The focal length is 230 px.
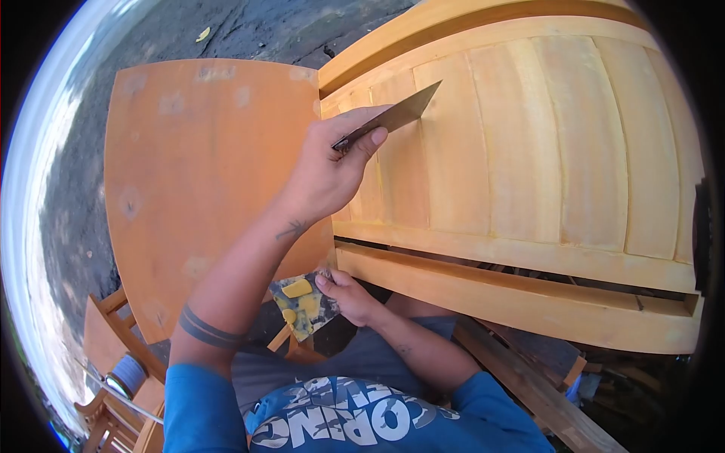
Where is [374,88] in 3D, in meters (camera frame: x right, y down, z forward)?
(0.025, -0.207, 0.278)

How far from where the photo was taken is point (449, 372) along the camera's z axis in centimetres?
30.9

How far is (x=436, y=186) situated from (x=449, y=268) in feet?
0.346

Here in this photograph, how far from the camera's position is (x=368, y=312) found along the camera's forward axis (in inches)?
12.93

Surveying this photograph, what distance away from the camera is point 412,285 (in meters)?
0.306

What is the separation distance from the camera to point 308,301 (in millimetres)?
352

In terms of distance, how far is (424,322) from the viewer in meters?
0.362

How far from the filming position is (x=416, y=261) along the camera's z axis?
0.321 m

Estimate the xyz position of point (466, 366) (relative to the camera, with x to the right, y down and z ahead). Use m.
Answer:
(0.178, 0.213, 0.303)

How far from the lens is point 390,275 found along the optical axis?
33.9 cm

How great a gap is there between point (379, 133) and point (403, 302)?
0.324 meters

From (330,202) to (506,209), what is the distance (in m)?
0.167

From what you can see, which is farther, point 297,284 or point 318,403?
point 297,284

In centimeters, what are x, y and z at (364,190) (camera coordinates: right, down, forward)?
(1.2, -6.8, 34.3)

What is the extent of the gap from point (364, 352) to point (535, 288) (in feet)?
1.070

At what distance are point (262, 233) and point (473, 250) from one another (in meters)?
0.211

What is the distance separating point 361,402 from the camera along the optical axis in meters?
0.257

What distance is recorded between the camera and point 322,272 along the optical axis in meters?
0.358

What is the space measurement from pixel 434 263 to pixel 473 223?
0.096 metres
